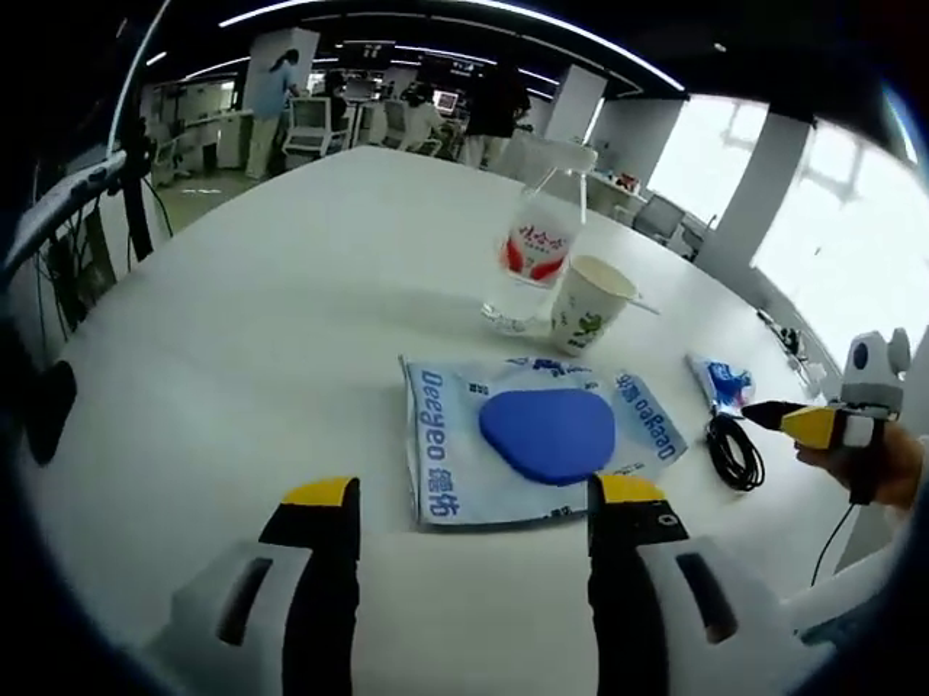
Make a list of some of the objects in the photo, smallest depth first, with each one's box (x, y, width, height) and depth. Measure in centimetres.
- blue and white packet: [401, 357, 286, 169], 16.0 cm
- blue oval object: [479, 389, 138, 97], 19.4 cm
- clear plastic bottle: [482, 144, 113, 191], 22.3 cm
- white paper cup: [550, 255, 87, 100], 23.3 cm
- small blue packet: [685, 354, 70, 64], 31.7 cm
- white office chair: [282, 97, 66, 61], 193.0 cm
- gray chair: [382, 100, 24, 49], 212.2 cm
- gray chair: [682, 223, 22, 38], 225.2 cm
- gray chair: [631, 194, 54, 51], 243.7 cm

